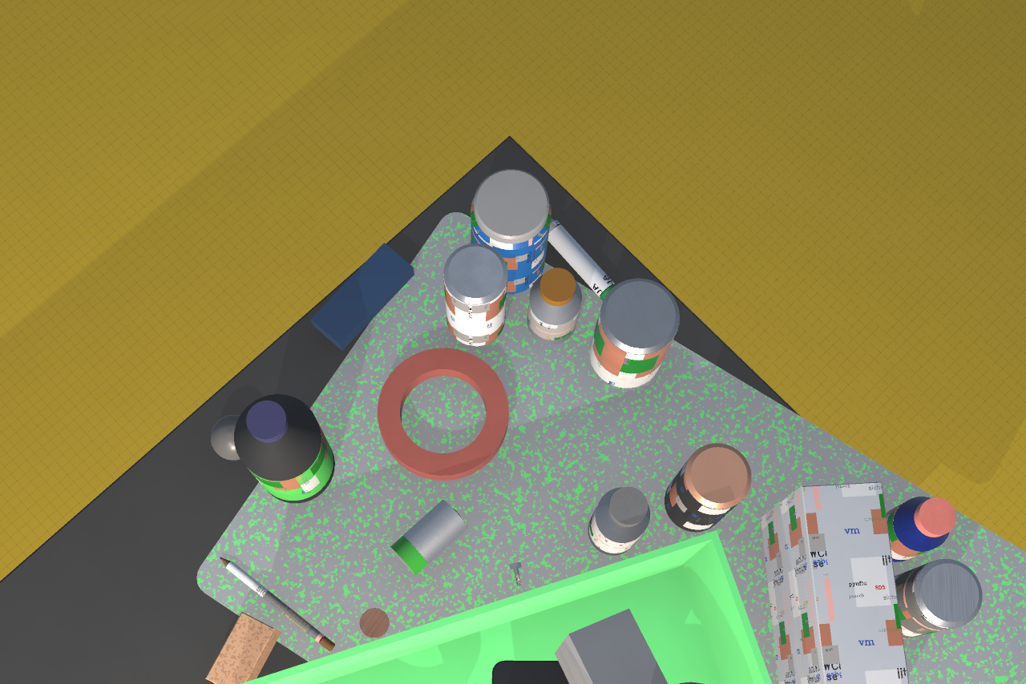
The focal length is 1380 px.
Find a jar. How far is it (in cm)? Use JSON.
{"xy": [513, 223], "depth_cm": 112.9}
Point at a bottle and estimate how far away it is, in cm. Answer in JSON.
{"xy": [918, 526], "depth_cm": 110.4}
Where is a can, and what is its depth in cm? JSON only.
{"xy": [937, 597], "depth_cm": 106.4}
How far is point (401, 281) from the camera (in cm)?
125.0
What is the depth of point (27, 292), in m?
2.07
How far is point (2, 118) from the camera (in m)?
2.15
